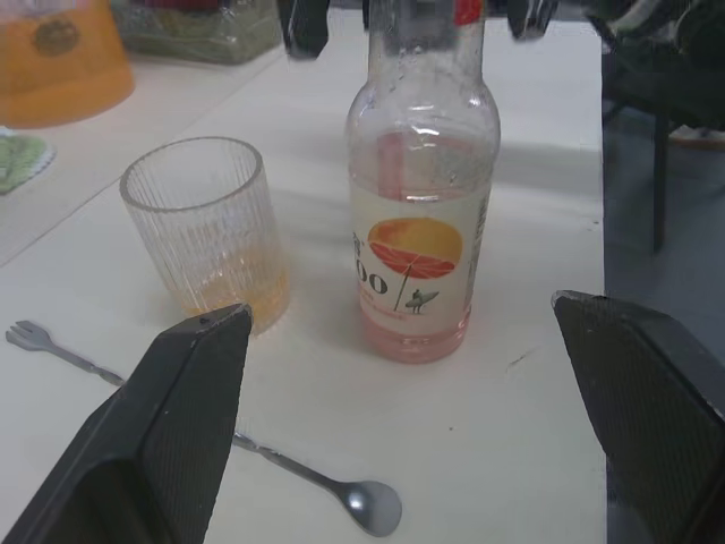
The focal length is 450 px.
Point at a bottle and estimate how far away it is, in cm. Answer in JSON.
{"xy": [424, 129], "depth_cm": 16.2}
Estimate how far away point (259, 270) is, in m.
0.235
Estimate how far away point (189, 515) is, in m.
0.066
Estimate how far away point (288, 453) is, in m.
0.206
